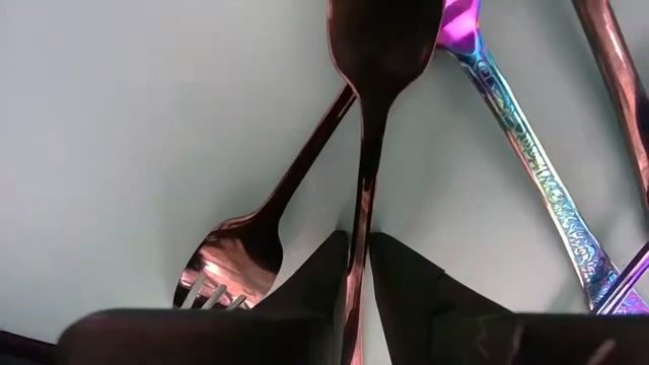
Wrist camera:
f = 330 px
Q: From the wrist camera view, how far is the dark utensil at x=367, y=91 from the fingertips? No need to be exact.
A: 0.05 m, roughly.
